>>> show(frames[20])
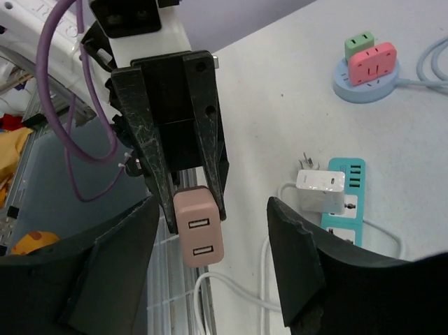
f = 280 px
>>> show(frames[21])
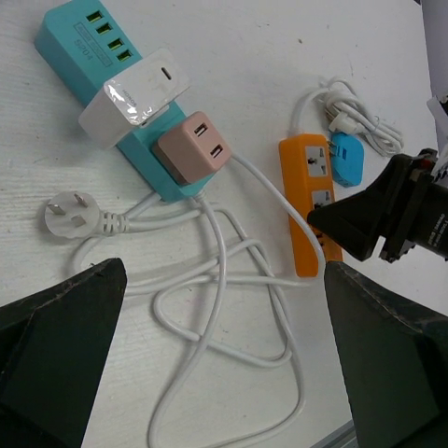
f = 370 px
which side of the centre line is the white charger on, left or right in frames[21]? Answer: left
